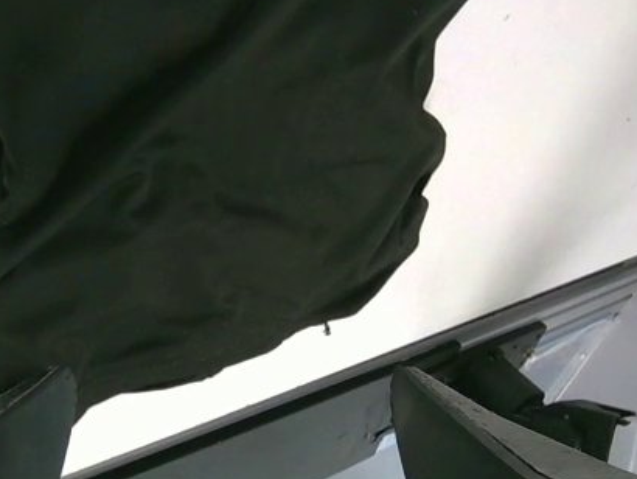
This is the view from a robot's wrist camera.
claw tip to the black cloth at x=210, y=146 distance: 10.5 cm
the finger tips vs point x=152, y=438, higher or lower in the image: higher
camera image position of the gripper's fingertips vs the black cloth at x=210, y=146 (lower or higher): lower
